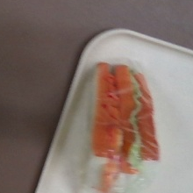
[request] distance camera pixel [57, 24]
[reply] Somewhere near 12 in.
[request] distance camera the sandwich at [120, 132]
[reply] Somewhere near 11 in.
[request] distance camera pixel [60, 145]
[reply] Somewhere near 13 in.
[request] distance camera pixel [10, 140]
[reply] Somewhere near 13 in.
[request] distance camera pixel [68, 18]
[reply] Somewhere near 12 in.
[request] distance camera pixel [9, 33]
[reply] Somewhere near 12 in.
